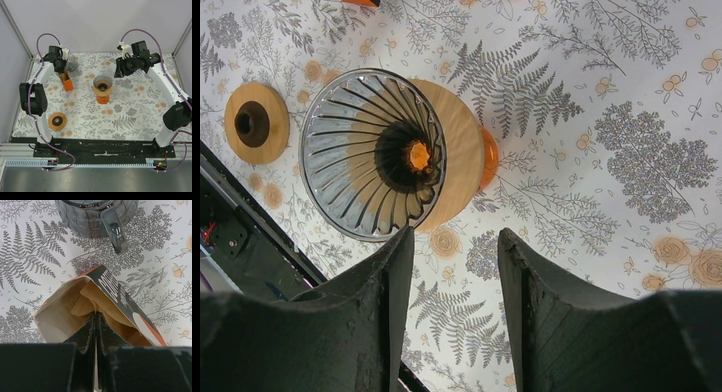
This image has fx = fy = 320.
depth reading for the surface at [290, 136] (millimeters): 470
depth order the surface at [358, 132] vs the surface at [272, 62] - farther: surface at [272, 62]
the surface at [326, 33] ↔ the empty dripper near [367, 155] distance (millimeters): 279
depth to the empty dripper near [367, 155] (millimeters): 254
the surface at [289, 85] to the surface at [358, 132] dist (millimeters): 300
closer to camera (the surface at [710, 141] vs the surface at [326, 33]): surface at [710, 141]
